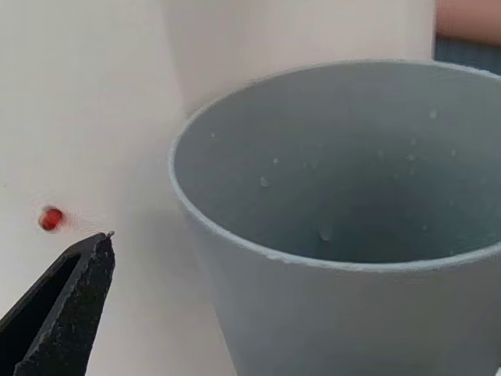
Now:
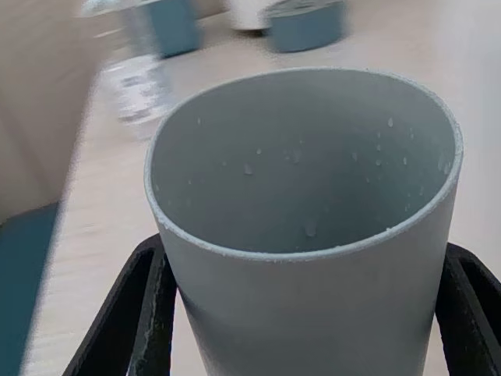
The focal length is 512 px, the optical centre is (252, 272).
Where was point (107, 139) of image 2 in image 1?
out of view
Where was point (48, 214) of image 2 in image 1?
out of view
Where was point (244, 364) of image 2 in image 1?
on the gripper
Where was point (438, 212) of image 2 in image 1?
on the gripper
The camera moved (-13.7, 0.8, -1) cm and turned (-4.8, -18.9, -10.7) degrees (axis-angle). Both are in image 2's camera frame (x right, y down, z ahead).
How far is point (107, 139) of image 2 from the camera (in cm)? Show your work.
In image 1: out of view, so can't triangulate
Depth by eye ≈ 64.0 cm
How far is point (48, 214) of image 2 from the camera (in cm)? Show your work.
In image 1: out of view, so can't triangulate
Depth by eye ≈ 115.9 cm
